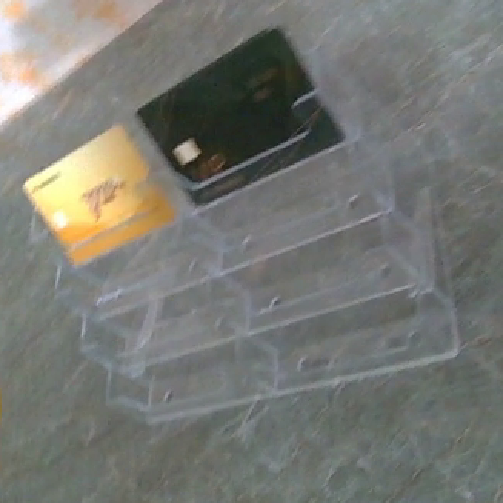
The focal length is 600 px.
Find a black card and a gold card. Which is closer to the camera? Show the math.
Black card: at (246, 117), depth: about 26.0 cm
Gold card: at (93, 200), depth: about 31.9 cm
Comparison: 26.0 < 31.9
Answer: black card
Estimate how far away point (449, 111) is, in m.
0.313
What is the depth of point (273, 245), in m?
0.341
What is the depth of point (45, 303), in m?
0.485
